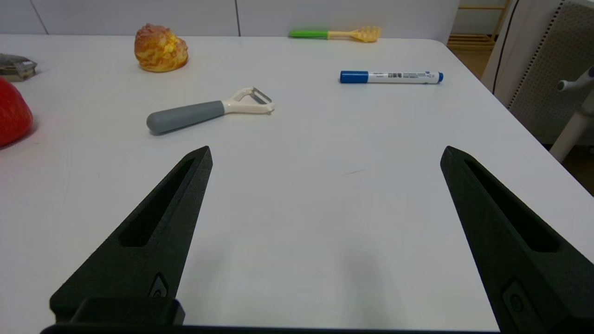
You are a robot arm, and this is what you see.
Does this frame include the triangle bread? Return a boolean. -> false
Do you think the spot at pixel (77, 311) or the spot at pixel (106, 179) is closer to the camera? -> the spot at pixel (77, 311)
